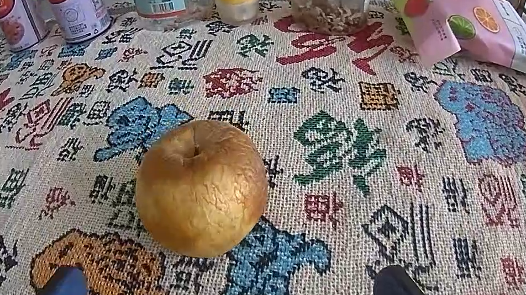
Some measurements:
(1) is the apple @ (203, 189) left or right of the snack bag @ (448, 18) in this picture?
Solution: Left
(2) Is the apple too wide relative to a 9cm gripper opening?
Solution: No
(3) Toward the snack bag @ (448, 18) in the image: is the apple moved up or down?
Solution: Up
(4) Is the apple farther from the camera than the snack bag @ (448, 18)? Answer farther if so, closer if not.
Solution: Closer
